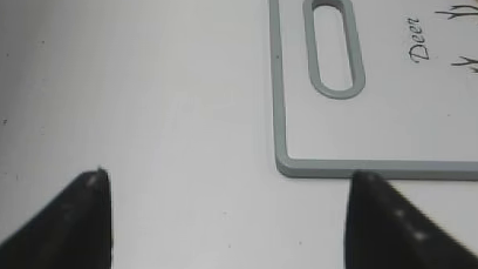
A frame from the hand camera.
To line the gripper up with the board seen at <401, 136>, it needs to move 121 millimetres right.
The estimated depth of the board seen at <401, 136> from the camera is 389 millimetres.
